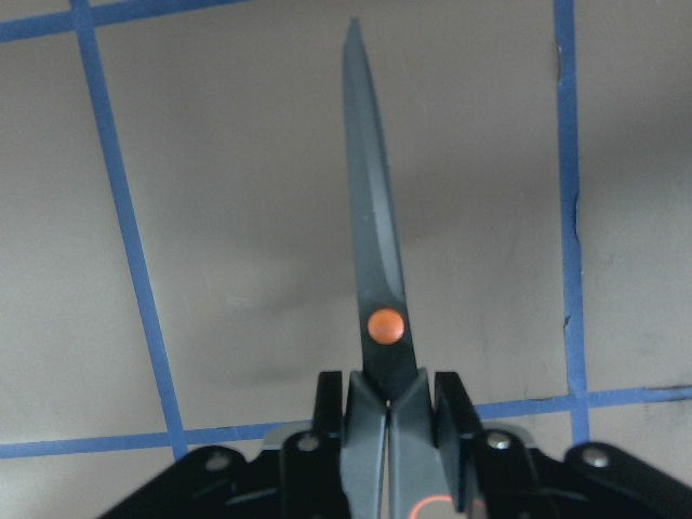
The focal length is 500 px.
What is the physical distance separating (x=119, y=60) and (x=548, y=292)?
265 millimetres

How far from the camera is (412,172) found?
0.884ft

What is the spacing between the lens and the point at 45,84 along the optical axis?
0.270 m

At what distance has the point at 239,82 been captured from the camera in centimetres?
26.4

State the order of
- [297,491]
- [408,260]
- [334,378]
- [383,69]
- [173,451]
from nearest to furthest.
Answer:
1. [297,491]
2. [334,378]
3. [383,69]
4. [408,260]
5. [173,451]

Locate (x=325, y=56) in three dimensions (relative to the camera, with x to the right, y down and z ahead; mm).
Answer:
(-13, -104, 259)

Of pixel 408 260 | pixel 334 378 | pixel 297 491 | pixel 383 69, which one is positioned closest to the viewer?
pixel 297 491

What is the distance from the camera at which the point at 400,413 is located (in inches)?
5.59

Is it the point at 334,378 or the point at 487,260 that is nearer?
the point at 334,378

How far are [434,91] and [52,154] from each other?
212 millimetres

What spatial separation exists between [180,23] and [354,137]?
174 millimetres

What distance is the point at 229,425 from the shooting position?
1.009ft

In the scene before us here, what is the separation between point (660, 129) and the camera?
0.848ft

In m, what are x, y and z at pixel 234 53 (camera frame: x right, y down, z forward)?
(-0.061, -0.107, 0.261)

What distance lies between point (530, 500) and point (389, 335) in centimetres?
5.9

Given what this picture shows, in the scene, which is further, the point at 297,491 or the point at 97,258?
the point at 97,258

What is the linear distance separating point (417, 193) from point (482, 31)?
0.087 metres

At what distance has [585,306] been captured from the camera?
280 millimetres

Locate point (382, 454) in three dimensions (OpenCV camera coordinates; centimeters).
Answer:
(0.9, 5.6, 14.3)

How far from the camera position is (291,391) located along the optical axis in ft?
0.985

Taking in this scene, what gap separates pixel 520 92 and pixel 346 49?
0.147 metres

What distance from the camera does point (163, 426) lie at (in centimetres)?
31.0

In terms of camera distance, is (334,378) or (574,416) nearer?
(334,378)
